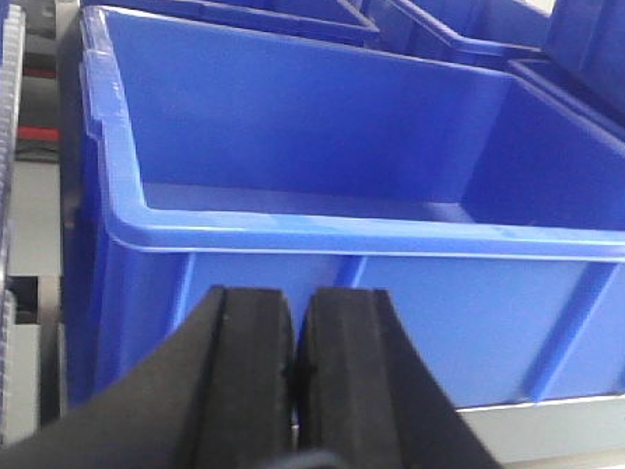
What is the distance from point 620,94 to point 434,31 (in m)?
0.292

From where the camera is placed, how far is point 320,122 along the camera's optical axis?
0.714m

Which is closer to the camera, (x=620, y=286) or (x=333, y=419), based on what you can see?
(x=333, y=419)

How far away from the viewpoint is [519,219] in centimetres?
74.3

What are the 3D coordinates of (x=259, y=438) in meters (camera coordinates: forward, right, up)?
(0.082, -0.006, -0.024)

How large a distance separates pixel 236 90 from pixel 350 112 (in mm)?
127

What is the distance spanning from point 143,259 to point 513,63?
0.735m

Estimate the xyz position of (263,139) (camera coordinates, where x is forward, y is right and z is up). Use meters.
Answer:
(0.702, -0.050, 0.098)

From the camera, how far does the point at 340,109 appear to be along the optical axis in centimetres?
71.6

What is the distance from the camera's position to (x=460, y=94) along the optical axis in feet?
2.480

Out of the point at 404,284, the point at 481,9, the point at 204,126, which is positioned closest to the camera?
the point at 404,284

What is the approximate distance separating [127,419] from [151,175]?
24.58 inches

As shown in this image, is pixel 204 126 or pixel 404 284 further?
pixel 204 126

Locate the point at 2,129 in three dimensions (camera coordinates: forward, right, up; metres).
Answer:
(0.792, -0.363, 0.123)

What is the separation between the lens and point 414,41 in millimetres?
1072

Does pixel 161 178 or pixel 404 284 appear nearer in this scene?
pixel 404 284

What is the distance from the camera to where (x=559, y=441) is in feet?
1.971

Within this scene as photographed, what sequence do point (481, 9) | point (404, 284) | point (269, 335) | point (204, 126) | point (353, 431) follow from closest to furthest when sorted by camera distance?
point (353, 431), point (269, 335), point (404, 284), point (204, 126), point (481, 9)

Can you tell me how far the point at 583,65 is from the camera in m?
0.876

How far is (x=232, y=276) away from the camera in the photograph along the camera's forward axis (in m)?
0.383

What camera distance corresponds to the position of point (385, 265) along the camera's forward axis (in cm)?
42.3

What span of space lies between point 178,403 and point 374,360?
0.028 meters

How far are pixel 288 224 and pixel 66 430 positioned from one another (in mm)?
301
